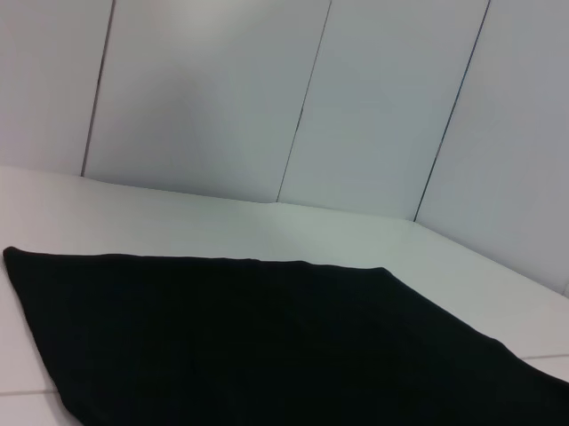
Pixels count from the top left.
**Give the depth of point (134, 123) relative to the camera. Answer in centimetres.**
94.0 cm

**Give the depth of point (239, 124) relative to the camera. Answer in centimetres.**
103.2 cm

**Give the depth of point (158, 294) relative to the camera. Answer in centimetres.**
55.6 cm

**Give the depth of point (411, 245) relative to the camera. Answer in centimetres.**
108.6 cm

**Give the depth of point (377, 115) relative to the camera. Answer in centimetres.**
117.8 cm

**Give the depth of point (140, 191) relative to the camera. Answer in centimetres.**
95.4 cm

